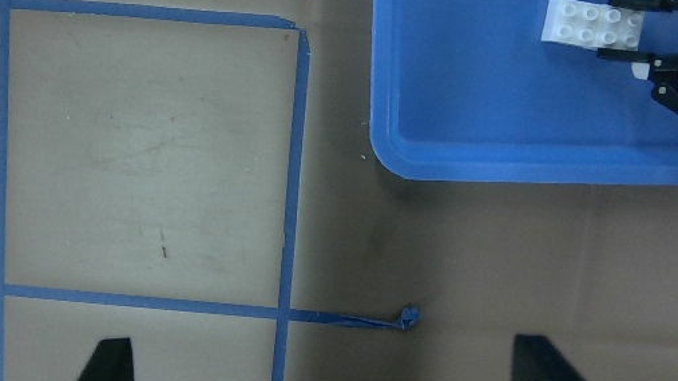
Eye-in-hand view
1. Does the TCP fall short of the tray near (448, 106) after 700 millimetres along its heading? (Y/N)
N
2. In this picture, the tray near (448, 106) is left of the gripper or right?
right
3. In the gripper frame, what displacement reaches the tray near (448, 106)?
right by 120 millimetres, up by 32 millimetres, forward by 335 millimetres
